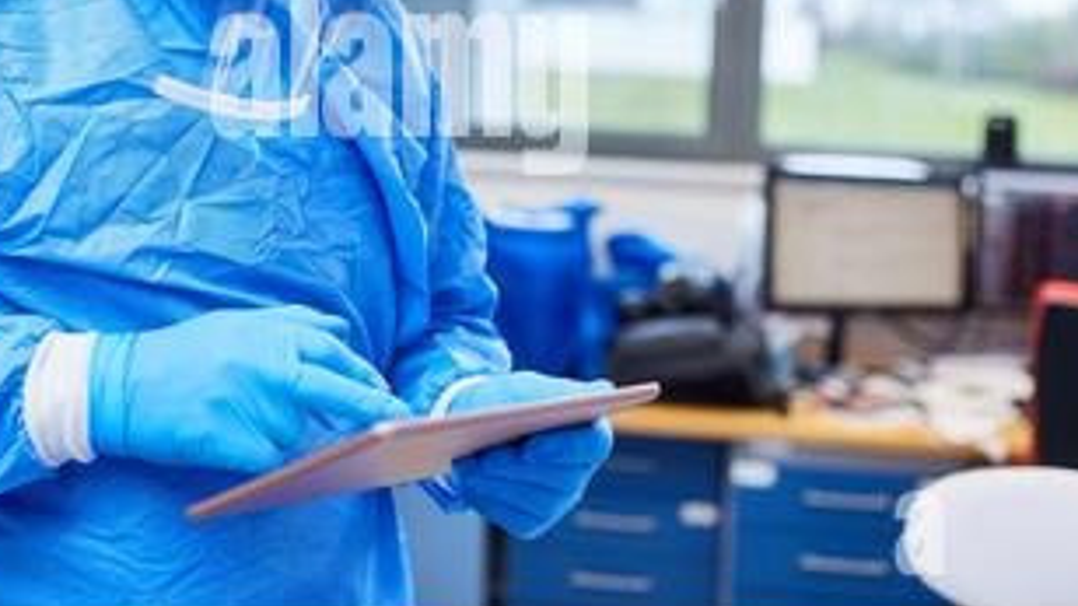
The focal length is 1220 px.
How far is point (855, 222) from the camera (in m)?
2.15
